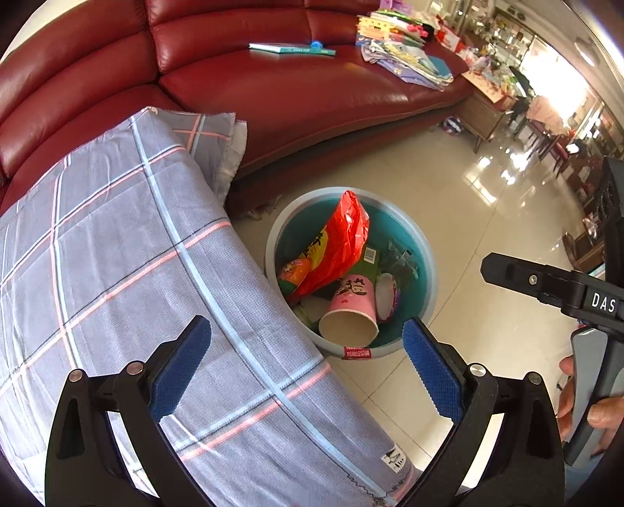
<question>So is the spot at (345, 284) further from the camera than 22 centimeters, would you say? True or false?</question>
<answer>true</answer>
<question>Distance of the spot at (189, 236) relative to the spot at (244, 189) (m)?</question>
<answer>0.39 meters</answer>
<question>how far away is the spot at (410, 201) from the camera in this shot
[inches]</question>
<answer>38 inches</answer>
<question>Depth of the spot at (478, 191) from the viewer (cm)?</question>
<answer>113 centimeters</answer>
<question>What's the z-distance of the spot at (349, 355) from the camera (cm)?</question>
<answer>23 centimeters</answer>
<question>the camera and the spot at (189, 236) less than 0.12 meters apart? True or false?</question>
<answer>false</answer>
